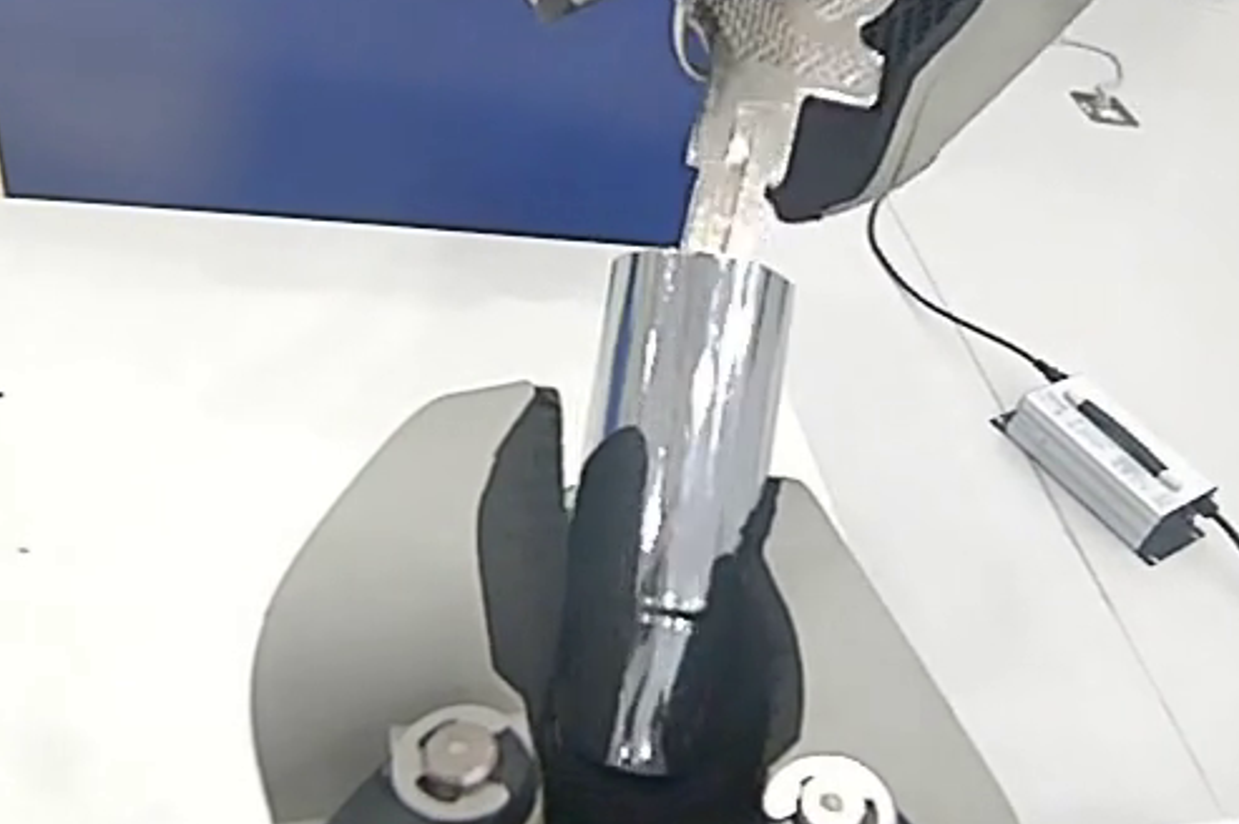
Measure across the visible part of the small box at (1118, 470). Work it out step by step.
True size ~ 28.8 cm
Edges: (1031, 393), (1198, 541)
Apparent size = sqrt((1198 - 1031)**2 + (541 - 393)**2) = 223 px
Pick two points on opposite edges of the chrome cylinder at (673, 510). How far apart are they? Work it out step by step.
True size ~ 4.9 cm
Edges: (641, 769), (705, 253)
Apparent size = sqrt((705 - 641)**2 + (769 - 253)**2) = 520 px
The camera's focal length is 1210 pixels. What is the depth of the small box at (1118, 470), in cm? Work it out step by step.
Depth = focal length * true size / apparent size = 1210 * 28.8 / 223 = 156.3 cm
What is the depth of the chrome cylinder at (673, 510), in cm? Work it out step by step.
Depth = focal length * true size / apparent size = 1210 * 4.9 / 520 = 11.4 cm
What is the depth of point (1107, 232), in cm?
217.7
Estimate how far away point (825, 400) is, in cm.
163.8
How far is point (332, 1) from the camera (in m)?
0.613
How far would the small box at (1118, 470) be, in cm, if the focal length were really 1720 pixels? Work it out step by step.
Depth = focal length * true size / apparent size = 1720 * 28.8 / 223 = 222.1 cm
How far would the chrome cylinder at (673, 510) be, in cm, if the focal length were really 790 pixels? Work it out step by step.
Depth = focal length * true size / apparent size = 790 * 4.9 / 520 = 7.4 cm
